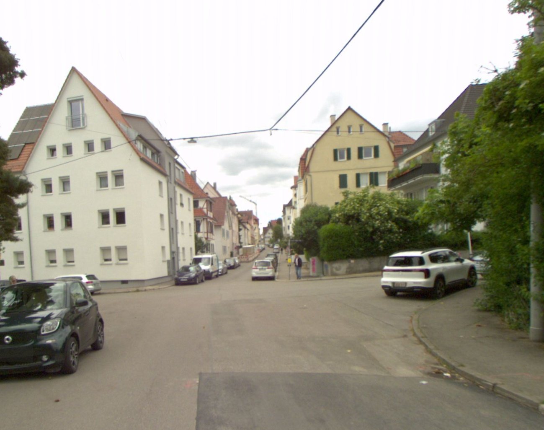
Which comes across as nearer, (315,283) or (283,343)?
(283,343)

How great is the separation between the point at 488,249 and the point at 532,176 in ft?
11.3

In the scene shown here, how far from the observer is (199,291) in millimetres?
22433

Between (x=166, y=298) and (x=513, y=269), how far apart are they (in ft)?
48.4

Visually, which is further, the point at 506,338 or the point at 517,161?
the point at 506,338

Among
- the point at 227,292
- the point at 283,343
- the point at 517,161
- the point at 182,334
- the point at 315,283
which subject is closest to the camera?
the point at 517,161

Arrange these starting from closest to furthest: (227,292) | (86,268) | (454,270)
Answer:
(454,270) → (227,292) → (86,268)

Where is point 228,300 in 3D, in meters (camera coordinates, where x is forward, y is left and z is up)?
(16.06, 1.99, -3.68)

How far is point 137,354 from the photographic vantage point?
7.08 metres

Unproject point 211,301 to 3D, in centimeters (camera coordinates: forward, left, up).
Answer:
(1616, 273, -378)

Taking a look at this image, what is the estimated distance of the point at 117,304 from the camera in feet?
55.6

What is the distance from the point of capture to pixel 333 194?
47813 mm

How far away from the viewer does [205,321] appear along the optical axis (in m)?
11.1

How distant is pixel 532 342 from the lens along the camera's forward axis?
281 inches

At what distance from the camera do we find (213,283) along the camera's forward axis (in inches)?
1075

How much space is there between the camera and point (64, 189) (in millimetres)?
28438

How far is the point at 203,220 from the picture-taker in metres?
50.6

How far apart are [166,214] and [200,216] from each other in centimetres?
1792

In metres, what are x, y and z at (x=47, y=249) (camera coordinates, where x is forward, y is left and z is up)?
(27.66, 17.82, -2.60)

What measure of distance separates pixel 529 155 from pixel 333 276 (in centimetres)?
2191

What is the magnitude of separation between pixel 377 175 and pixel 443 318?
3852 cm

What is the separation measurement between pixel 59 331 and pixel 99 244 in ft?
79.0

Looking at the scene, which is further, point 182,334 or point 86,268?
point 86,268
